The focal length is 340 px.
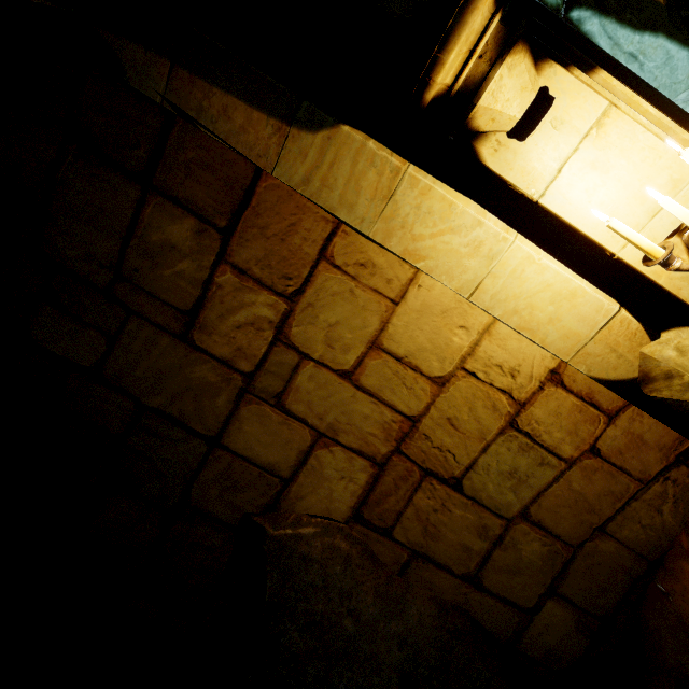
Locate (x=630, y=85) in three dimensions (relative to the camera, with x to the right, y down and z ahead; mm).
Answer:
(1363, -1235, 1643)

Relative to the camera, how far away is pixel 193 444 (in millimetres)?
2271

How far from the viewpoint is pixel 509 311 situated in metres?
2.00

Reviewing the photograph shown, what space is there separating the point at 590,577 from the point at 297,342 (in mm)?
2680

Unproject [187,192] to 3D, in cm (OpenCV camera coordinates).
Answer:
(-88, -86, 194)

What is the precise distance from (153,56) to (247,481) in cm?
247

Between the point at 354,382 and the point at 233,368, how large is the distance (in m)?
0.79

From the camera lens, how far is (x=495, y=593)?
2.48 meters

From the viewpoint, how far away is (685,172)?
5.29 ft

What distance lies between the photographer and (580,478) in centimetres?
229

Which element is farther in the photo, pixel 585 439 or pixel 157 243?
pixel 585 439

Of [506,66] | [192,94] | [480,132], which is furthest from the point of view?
[192,94]

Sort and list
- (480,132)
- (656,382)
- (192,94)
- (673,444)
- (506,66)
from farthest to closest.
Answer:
(673,444), (656,382), (192,94), (480,132), (506,66)

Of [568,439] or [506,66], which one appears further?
[568,439]

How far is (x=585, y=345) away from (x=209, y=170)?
237 centimetres

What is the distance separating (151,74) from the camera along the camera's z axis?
1.78 metres

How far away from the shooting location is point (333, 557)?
2.31 meters

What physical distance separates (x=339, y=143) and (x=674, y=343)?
7.01 ft

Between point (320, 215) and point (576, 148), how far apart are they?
1.29 metres

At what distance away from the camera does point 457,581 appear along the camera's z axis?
2451 mm

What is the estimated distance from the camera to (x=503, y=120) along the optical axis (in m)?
1.54

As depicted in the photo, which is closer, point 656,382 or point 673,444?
point 656,382

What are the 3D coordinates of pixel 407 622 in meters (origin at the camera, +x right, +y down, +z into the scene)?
(0.43, 1.89, 2.35)
